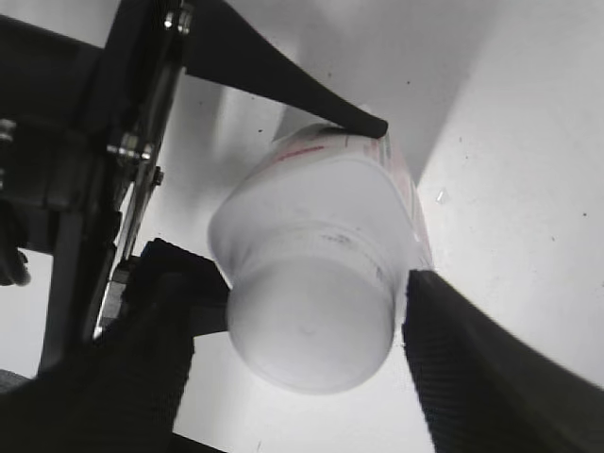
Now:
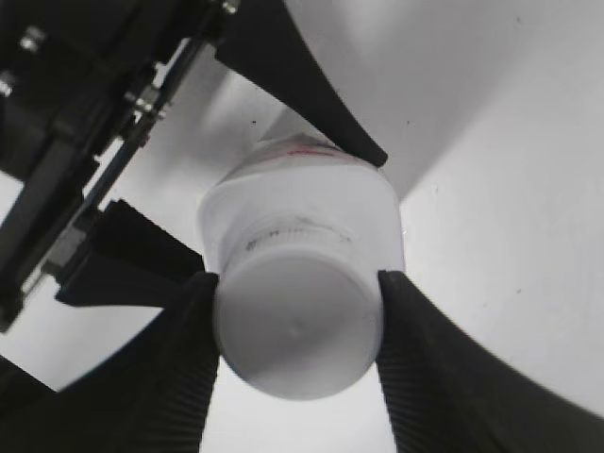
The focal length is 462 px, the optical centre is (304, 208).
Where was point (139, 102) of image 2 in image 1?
[121, 151]
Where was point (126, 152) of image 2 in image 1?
[138, 197]
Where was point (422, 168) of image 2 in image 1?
[437, 123]
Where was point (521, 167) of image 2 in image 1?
[543, 90]
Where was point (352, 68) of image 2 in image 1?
[336, 46]
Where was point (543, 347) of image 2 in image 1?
out of view
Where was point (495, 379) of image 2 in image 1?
on the gripper
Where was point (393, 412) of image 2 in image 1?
on the gripper
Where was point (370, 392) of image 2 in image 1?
hidden
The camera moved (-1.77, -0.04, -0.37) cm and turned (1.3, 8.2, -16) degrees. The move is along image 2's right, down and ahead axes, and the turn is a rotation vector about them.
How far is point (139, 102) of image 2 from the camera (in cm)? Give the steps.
Match in image 1: (121, 151)
Lens distortion: small
With the camera's turn undone = (121, 151) rotated by (-1.3, -8.2, 16) degrees = (65, 97)
Shift in x = 65 − 139 = -74 px
Pixels from centre = 65 − 304 = -239 px
Depth = (focal length × move right − pixels from centre × move ahead) / shift = (462 × (-1.77) − (-239) × (-0.37)) / (-74) = (-817.74 − 88.43) / (-74) = -906.17 / (-74) = 12.2 cm
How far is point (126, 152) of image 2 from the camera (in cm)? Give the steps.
Match in image 1: (138, 197)
Lens distortion: small
With the camera's turn undone = (138, 197) rotated by (-1.3, -8.2, 16) degrees = (69, 149)
Shift in x = 69 − 126 = -57 px
Pixels from centre = 69 − 304 = -235 px
Depth = (focal length × move right − pixels from centre × move ahead) / shift = (462 × (-1.77) − (-235) × (-0.37)) / (-57) = (-817.74 − 86.95) / (-57) = -904.69 / (-57) = 15.9 cm
